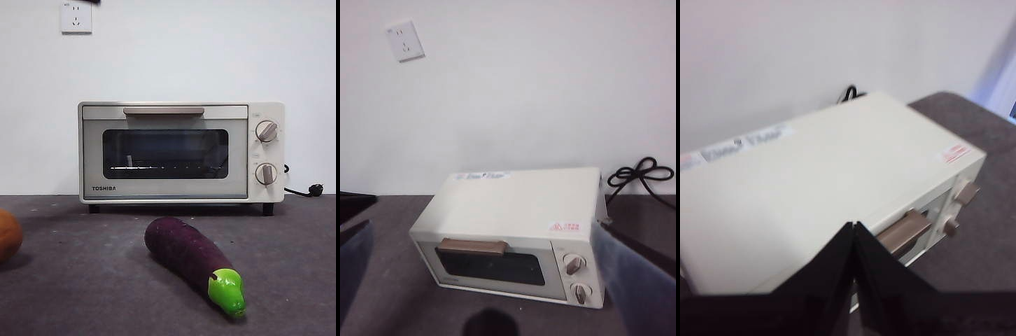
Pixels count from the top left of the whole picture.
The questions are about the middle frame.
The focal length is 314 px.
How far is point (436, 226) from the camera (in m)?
0.632
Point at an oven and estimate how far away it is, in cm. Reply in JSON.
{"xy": [516, 231], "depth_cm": 55.3}
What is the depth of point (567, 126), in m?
0.812
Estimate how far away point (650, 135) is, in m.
0.754
